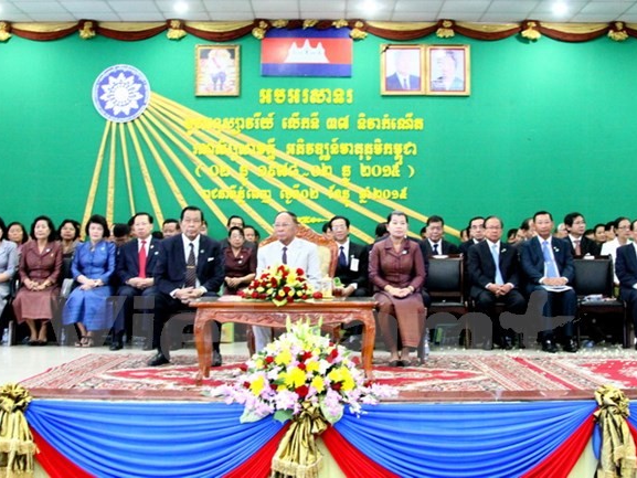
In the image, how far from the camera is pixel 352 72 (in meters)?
7.97

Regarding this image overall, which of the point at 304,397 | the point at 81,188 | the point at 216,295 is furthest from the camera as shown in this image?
the point at 81,188

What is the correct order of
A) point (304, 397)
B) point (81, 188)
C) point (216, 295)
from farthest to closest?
1. point (81, 188)
2. point (216, 295)
3. point (304, 397)

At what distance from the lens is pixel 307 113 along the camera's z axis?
798 cm

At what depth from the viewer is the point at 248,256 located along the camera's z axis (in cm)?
639

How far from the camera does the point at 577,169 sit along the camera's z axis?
7.98 m

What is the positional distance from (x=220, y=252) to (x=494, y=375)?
95.4 inches

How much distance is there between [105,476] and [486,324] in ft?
13.7

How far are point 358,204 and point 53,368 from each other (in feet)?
13.6

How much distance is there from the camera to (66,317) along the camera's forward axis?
622cm

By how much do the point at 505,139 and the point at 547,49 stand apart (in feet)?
3.95

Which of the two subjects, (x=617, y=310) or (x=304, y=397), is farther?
(x=617, y=310)

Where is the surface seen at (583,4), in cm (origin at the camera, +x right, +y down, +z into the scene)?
(294, -260, 741)

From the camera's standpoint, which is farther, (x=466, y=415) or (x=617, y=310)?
(x=617, y=310)

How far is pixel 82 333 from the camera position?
6323 mm

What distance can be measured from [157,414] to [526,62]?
264 inches

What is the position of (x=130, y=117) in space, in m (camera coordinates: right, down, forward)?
(-2.24, -1.45, 7.94)

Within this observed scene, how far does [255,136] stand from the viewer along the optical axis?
26.2ft

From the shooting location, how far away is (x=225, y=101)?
799cm

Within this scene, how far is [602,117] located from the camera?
26.3 feet

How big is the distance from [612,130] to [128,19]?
19.4ft

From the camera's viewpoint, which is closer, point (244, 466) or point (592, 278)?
point (244, 466)

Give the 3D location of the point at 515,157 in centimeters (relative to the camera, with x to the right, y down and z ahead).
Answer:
(235, -98, 798)
